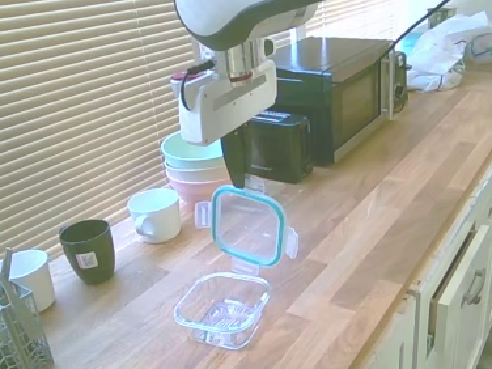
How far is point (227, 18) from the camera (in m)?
0.504
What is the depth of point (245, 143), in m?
0.745
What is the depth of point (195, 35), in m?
0.531
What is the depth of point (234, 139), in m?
0.718
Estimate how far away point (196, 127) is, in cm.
63.5
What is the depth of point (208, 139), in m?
0.651
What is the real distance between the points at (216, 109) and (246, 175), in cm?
14.0
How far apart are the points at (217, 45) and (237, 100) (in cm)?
16.6
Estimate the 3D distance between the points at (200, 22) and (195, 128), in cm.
15.4
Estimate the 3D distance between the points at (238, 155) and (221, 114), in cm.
8.3
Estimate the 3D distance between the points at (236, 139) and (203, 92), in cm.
11.0
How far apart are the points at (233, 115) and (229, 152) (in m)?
0.064
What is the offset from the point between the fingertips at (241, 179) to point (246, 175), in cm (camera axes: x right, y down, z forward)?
0.8, -0.6, -0.6
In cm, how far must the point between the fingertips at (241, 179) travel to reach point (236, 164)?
3.6
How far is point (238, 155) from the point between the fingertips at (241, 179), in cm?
5.2
